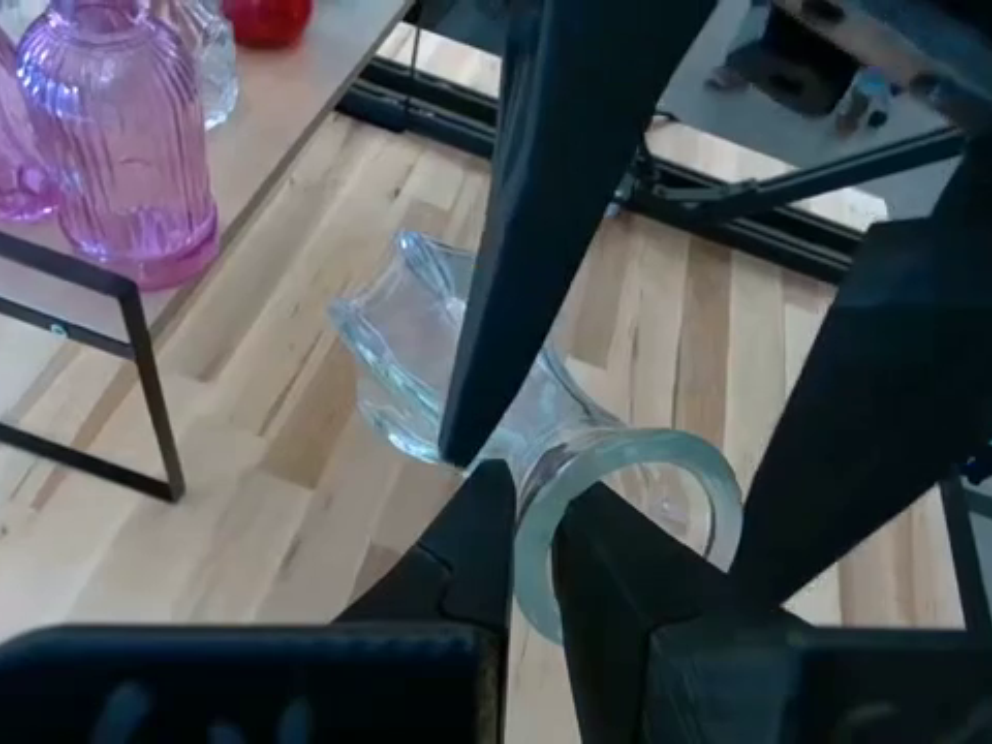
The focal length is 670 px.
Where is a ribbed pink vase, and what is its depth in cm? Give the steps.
Pixel: (106, 65)
Endpoints: (47, 153), (202, 130)
Size in the image = sqrt((202 - 47)^2 + (153 - 130)^2) = 157 px
Real size: about 5.7 cm
Distance from the camera = focal length * real size / size in the image = 670 * 5.7 / 157 = 24.3 cm
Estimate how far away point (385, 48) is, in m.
0.70
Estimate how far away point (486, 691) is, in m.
0.04
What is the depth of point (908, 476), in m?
0.10
